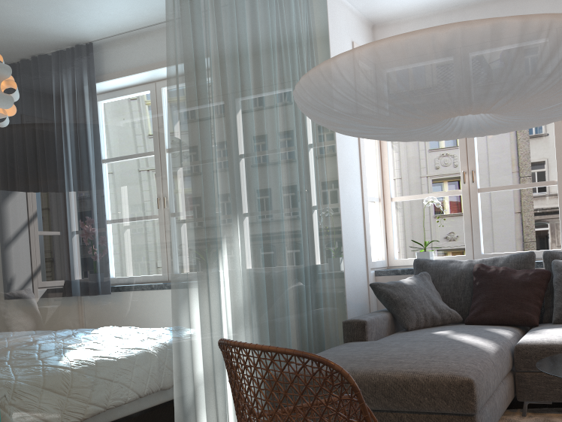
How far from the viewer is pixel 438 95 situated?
2403mm

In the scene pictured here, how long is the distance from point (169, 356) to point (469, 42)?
5.45 feet

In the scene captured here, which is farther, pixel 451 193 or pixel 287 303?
pixel 451 193

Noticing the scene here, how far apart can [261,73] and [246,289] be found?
1208 mm

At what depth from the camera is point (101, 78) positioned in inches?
100

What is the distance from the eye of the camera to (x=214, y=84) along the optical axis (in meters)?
3.27

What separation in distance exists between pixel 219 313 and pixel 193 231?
1.38 feet

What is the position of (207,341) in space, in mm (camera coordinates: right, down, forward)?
(-334, 592, 2992)

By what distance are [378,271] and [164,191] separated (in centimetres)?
265

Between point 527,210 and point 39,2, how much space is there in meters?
59.6

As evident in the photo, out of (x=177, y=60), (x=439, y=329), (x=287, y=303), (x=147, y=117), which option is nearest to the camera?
(x=147, y=117)

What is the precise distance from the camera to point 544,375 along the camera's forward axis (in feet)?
11.1

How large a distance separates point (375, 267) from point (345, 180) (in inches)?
31.5

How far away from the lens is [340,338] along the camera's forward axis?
4385 millimetres

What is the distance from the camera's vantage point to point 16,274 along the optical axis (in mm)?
2092

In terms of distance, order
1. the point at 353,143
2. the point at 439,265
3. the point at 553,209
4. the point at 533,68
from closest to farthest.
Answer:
the point at 533,68 → the point at 439,265 → the point at 353,143 → the point at 553,209

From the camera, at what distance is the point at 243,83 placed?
11.6ft

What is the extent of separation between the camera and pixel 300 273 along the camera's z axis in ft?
12.9

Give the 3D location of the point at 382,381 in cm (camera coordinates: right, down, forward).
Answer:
(43, 73, 279)

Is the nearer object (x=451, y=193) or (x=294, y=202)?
(x=294, y=202)

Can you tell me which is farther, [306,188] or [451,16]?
[451,16]

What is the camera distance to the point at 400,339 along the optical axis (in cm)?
370

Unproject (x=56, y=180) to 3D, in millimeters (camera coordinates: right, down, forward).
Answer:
(-763, -103, 2290)
